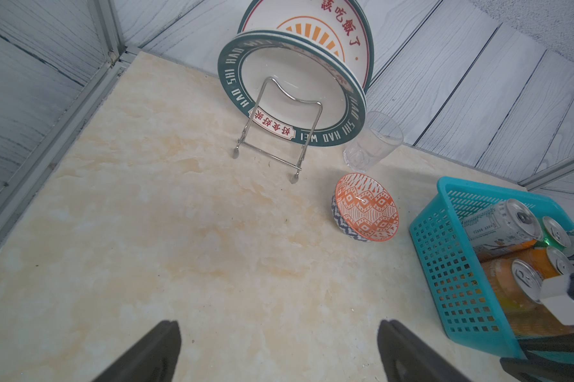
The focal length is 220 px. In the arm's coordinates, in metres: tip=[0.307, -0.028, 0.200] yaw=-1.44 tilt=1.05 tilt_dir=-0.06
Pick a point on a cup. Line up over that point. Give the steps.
Cup: at (373, 143)
Spot straight below the gripper: (220, 337)
Gap right in the image ≈ 0.227 m
Gap up in the image ≈ 0.278 m
Image right, in the arm's axes = (cos(yaw), sin(yaw)) = (cos(-1.44), sin(-1.44)) = (0.130, -0.991)
Image up, in the arm's axes = (-sin(yaw), cos(yaw)) = (0.991, 0.130)
Move = gap right * image right + gap up * image up = 0.227 * (0.130, -0.991) + 0.278 * (0.991, 0.130) = (0.305, -0.189) m
New position = tip + move = (0.307, -0.028) + (0.305, -0.189) = (0.612, -0.217) m
Distance to move = sqrt(0.305^2 + (-0.189)^2) = 0.359 m
Lined up before the move (within 0.02 m)? 0.359 >= 0.02, so no
